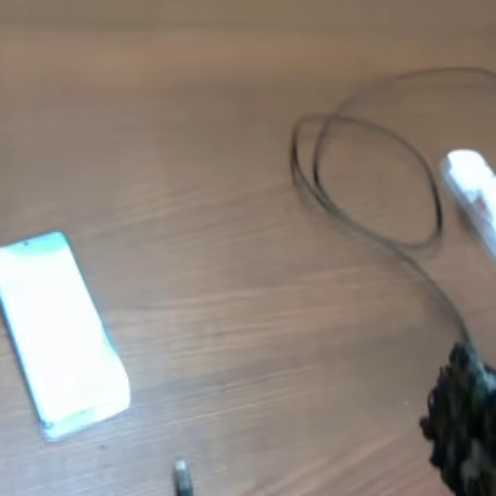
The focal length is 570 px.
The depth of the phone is 47.2 cm.
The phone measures 7.5 cm across.
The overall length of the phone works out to 16.8 cm.
